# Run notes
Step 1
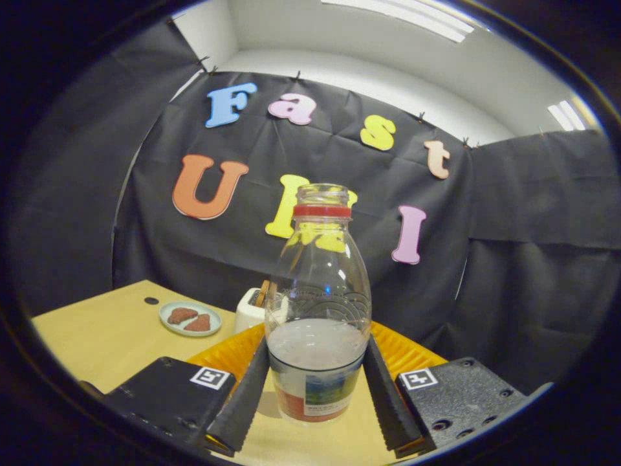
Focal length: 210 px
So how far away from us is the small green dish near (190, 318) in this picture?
Around 547 mm.
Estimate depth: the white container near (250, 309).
It's about 483 mm away.
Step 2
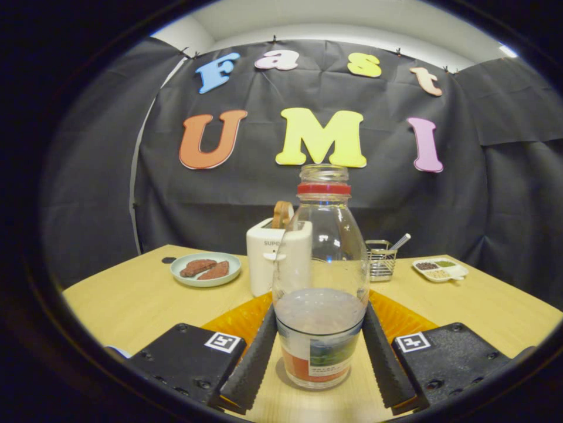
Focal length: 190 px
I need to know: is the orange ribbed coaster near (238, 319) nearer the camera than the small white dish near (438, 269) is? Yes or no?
yes
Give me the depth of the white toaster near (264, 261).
Roughly 336 mm.
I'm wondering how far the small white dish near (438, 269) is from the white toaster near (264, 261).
The distance is about 484 mm.
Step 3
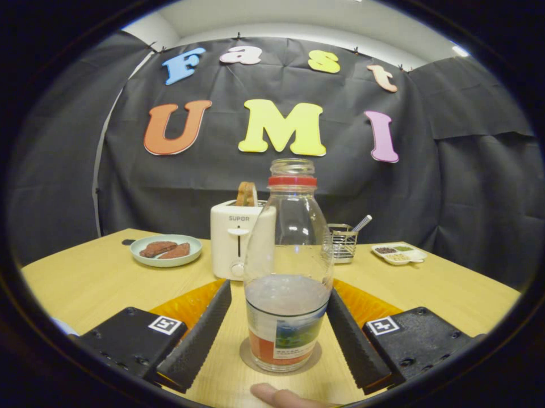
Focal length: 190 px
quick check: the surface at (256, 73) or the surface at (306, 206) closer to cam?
Looks like the surface at (306, 206).
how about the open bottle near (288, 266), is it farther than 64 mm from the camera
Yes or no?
yes
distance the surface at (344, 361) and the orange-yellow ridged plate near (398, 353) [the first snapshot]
My estimate is 29 mm.
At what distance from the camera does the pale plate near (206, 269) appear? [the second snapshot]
It's roughly 486 mm from the lens.
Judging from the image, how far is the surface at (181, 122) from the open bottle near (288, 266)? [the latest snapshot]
The distance is about 822 mm.
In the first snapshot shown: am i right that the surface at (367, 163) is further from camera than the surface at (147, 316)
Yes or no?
yes
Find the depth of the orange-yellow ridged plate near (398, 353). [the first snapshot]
It's about 87 mm away.
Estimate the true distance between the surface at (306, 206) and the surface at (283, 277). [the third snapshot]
About 51 mm.
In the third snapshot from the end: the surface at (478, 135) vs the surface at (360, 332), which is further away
The surface at (478, 135) is the farther one.
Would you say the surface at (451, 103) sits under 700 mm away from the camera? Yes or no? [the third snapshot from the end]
no
